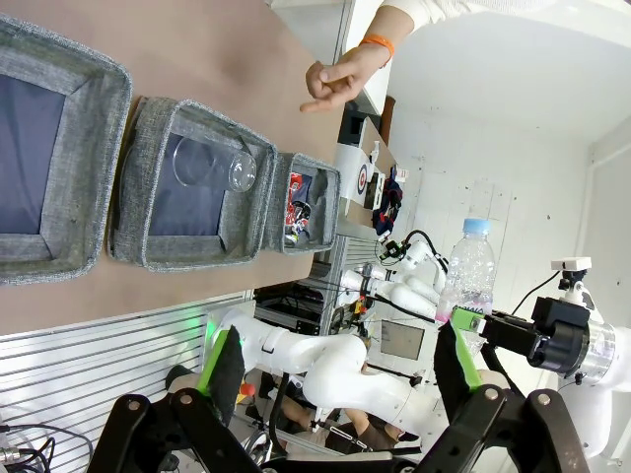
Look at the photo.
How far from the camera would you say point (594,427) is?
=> about 0.336 m
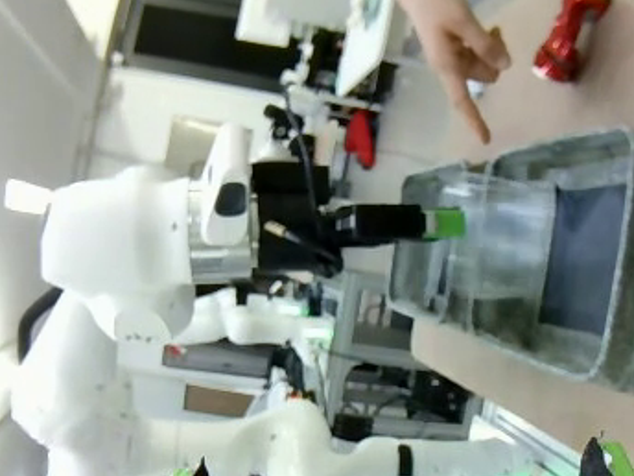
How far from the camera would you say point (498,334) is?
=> about 0.767 m
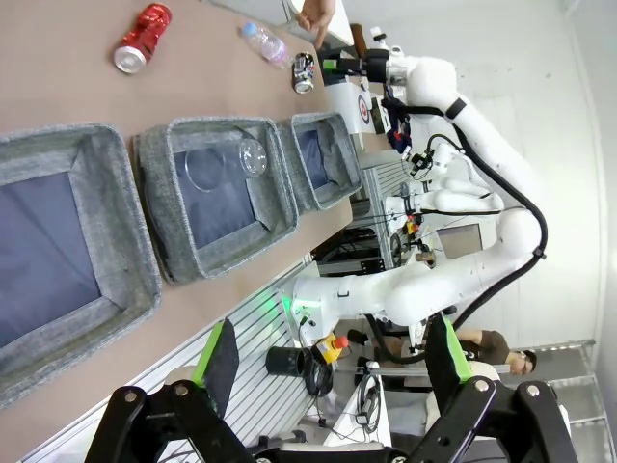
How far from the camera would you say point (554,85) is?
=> about 2.496 m
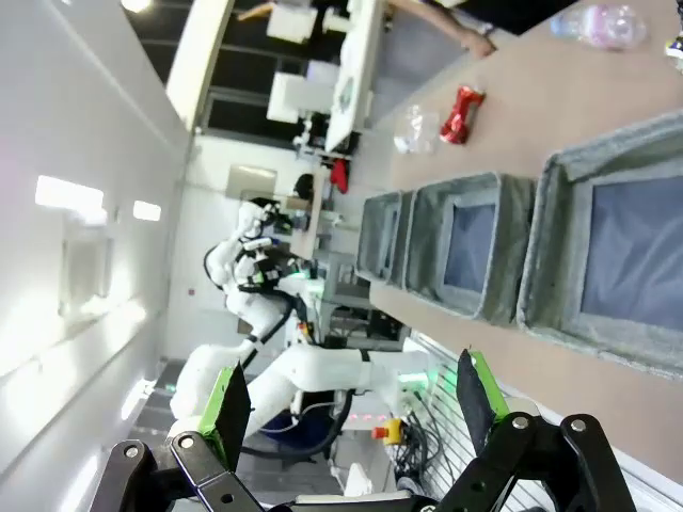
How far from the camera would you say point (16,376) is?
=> about 1.706 m
